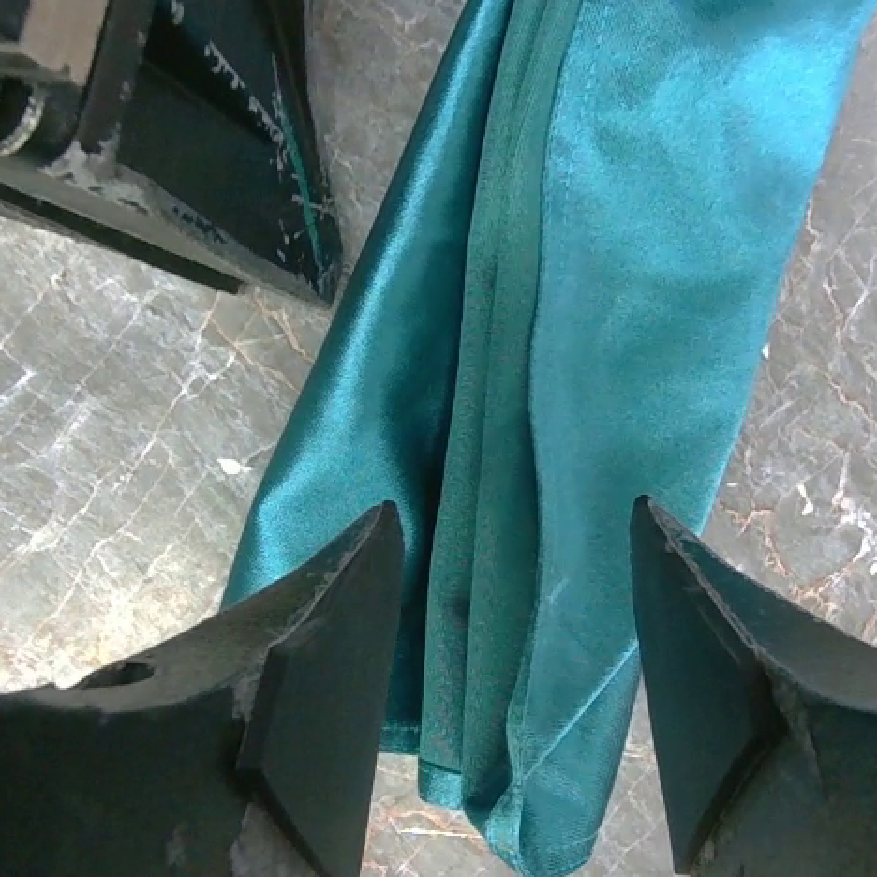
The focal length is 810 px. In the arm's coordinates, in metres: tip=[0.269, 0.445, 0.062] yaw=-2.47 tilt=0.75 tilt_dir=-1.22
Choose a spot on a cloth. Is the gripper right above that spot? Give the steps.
Cloth: at (525, 394)
Going straight down, the gripper lands at: (482, 486)
Offset right in the image: about 0.010 m
Offset up in the image: about 0.019 m
Image right, in the arm's axes = (cos(yaw), sin(yaw)) = (cos(-2.47), sin(-2.47)) = (-0.783, -0.622)
Image up, in the arm's axes = (-sin(yaw), cos(yaw)) = (0.622, -0.783)
Move = offset right * image right + offset up * image up = 0.010 * (-0.783, -0.622) + 0.019 * (0.622, -0.783) = (0.004, -0.021) m
Target = tip + move = (0.269, 0.445) + (0.004, -0.021) = (0.273, 0.424) m
Length of the move = sqrt(0.004^2 + (-0.021)^2) = 0.021 m
Lined up (within 0.02 m)? 0.021 >= 0.02, so no
